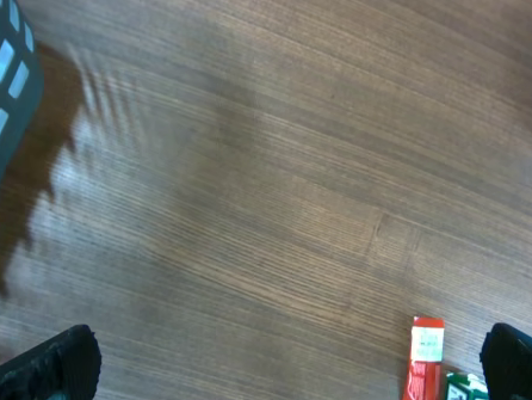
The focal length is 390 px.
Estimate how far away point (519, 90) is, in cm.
35.8
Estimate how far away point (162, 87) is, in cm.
30.0
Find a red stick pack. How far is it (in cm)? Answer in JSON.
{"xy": [424, 379], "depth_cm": 30.0}
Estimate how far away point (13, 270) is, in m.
0.27
